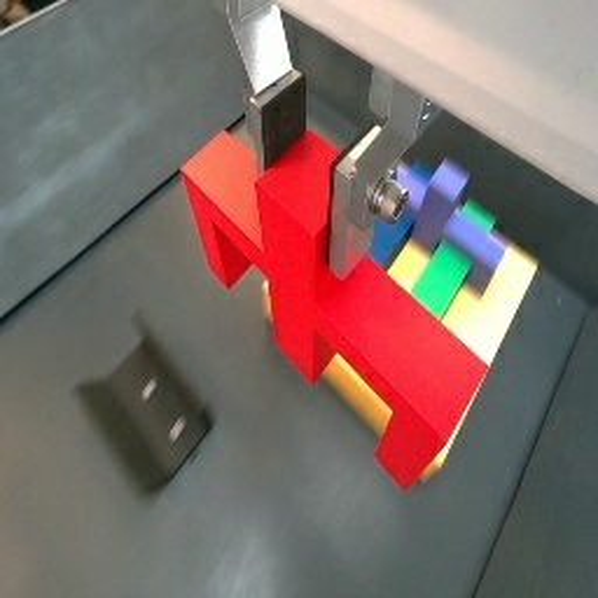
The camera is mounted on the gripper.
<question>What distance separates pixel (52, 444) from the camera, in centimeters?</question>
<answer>approx. 39.3 centimeters</answer>
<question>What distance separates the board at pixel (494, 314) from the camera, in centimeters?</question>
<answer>approx. 40.4 centimeters</answer>
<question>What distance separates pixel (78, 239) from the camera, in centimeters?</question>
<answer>approx. 48.6 centimeters</answer>
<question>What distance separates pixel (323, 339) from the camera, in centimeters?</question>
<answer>approx. 19.1 centimeters</answer>
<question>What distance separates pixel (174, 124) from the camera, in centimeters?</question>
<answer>approx. 54.7 centimeters</answer>
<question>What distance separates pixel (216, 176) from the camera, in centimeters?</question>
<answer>approx. 18.8 centimeters</answer>
